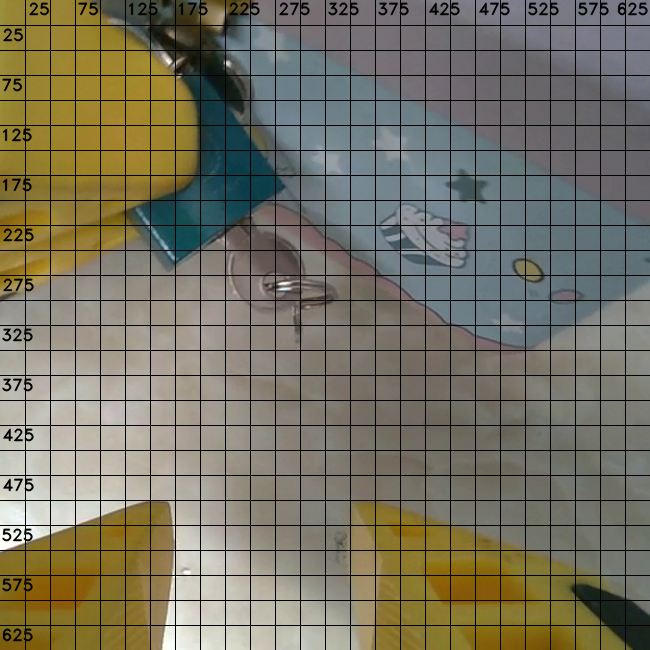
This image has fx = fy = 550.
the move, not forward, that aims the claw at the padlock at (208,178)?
Left 0.8cm / up 5.5cm
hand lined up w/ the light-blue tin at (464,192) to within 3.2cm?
No
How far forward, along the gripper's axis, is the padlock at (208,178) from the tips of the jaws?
1.9cm
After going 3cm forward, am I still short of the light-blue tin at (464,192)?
No
